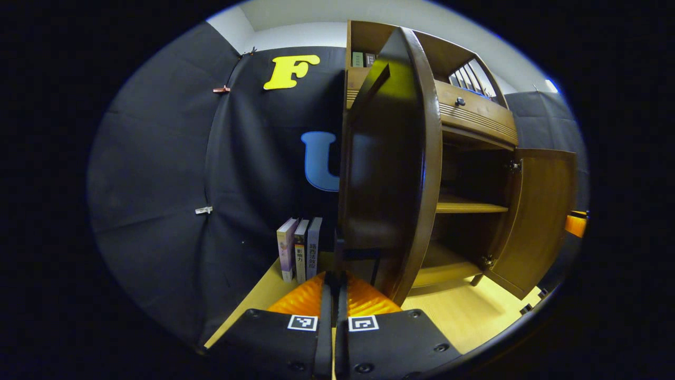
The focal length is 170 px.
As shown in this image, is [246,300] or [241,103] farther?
[241,103]

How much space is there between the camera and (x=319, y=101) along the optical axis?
710mm

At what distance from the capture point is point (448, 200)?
1.551 ft

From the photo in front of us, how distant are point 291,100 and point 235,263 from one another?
3.669 feet

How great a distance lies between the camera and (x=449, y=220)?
715 mm

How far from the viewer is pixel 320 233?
58.2 cm

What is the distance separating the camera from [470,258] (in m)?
0.492

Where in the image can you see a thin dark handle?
(339, 250)

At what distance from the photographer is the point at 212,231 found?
721 mm

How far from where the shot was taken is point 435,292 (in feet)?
1.456

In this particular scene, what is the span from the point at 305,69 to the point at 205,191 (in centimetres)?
90.1

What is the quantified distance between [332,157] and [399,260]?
678 mm

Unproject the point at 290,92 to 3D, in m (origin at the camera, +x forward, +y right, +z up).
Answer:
(0.693, -0.232, 0.580)

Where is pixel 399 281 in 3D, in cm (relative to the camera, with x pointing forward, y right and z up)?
(10.1, 4.6, -7.2)

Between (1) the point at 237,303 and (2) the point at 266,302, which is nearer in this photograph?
(2) the point at 266,302

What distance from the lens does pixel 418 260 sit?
96mm

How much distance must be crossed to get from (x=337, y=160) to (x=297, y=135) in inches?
9.34

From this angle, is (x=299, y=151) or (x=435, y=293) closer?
(x=435, y=293)
